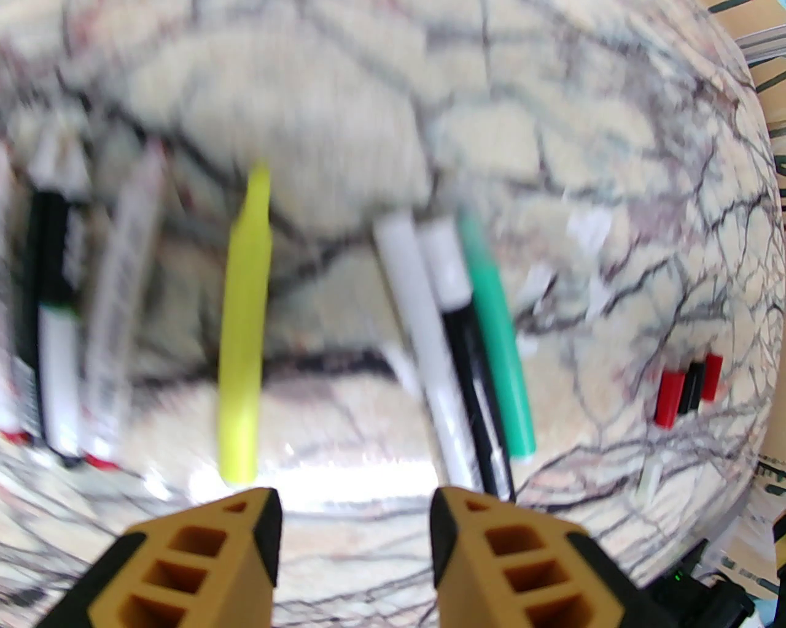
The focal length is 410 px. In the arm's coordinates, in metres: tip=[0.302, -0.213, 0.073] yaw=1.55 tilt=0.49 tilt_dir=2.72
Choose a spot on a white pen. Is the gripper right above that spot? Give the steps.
White pen: pixel (124, 273)
Going straight down, the gripper lands at: (303, 414)
Gap right in the image ≈ -0.065 m
Gap up in the image ≈ 0.055 m
Image right, in the arm's axes = (cos(yaw), sin(yaw)) = (cos(1.55), sin(1.55)) = (0.021, 1.000)
Image up, in the arm's axes = (-sin(yaw), cos(yaw)) = (-1.000, 0.021)
Move = gap right × image right + gap up × image up = -0.065 × (0.021, 1.000) + 0.055 × (-1.000, 0.021) = (-0.056, -0.064) m
New position = tip + move = (0.302, -0.213) + (-0.056, -0.064) = (0.246, -0.277) m
Distance to move = √((-0.056)² + (-0.064)²) = 0.085 m
Lined up (within 0.02 m)? 0.085 ≥ 0.02, so no
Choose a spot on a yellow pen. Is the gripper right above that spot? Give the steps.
Yellow pen: pixel (244, 286)
Going straight down, the gripper lands at: (303, 414)
Gap right in the image ≈ -0.022 m
Gap up in the image ≈ 0.050 m
Image right, in the arm's axes = (cos(yaw), sin(yaw)) = (cos(1.55), sin(1.55)) = (0.021, 1.000)
Image up, in the arm's axes = (-sin(yaw), cos(yaw)) = (-1.000, 0.021)
Move = gap right × image right + gap up × image up = -0.022 × (0.021, 1.000) + 0.050 × (-1.000, 0.021) = (-0.050, -0.021) m
New position = tip + move = (0.302, -0.213) + (-0.050, -0.021) = (0.252, -0.234) m
Distance to move = √((-0.050)² + (-0.021)²) = 0.054 m
Lined up (within 0.02 m)? 0.054 ≥ 0.02, so no
